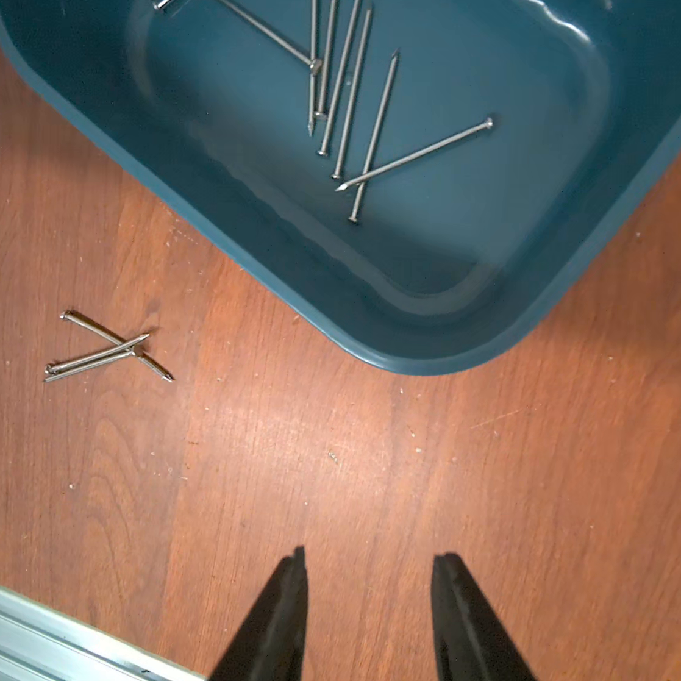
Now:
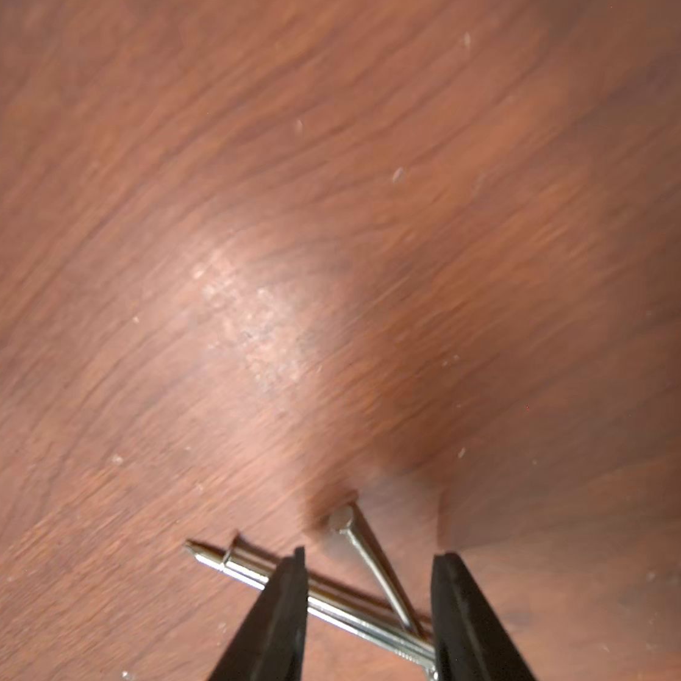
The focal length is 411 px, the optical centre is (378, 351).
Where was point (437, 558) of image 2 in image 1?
on the gripper
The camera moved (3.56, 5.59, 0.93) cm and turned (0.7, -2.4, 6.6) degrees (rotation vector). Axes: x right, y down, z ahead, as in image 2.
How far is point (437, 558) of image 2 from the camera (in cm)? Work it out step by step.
Match in image 1: it moves with the camera, so can't triangulate
Depth ≈ 9.8 cm
